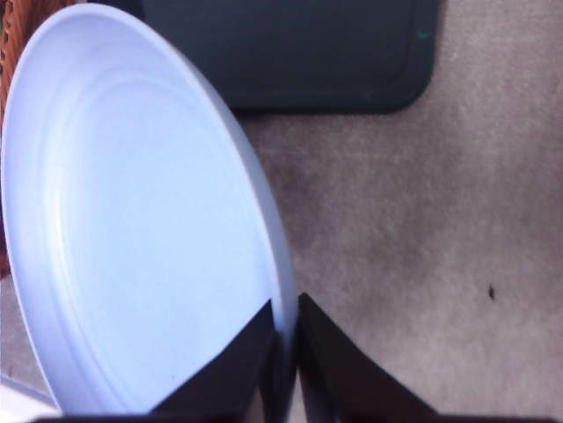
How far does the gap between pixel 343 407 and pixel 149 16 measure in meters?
0.306

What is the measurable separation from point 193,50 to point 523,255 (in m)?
0.233

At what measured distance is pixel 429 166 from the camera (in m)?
0.205

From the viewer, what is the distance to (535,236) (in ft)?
0.600

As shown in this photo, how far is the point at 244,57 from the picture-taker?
25.3 centimetres

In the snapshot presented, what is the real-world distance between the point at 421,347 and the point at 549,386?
5.5 cm

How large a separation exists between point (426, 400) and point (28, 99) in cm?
23.3

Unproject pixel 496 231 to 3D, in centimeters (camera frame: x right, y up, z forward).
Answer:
(9.8, -1.0, 18.9)

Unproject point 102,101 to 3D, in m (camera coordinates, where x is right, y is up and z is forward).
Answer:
(-0.078, 0.046, 0.168)

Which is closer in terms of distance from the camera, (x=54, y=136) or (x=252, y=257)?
(x=252, y=257)

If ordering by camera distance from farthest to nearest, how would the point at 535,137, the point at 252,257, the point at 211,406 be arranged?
the point at 535,137 > the point at 252,257 > the point at 211,406

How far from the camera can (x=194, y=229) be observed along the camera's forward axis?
149 mm

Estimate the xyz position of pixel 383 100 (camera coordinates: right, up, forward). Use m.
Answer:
(0.050, 0.059, 0.211)

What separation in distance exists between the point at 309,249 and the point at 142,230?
9.2 centimetres

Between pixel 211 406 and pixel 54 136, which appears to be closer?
pixel 211 406

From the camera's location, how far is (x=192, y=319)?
0.161m

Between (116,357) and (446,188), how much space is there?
186 millimetres

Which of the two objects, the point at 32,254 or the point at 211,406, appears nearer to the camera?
the point at 211,406

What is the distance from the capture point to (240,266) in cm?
13.3

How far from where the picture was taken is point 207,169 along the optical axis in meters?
0.136

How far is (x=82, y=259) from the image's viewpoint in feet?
0.694

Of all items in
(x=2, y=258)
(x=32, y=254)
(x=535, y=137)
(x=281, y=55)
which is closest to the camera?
(x=535, y=137)

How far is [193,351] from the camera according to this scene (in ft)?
0.534
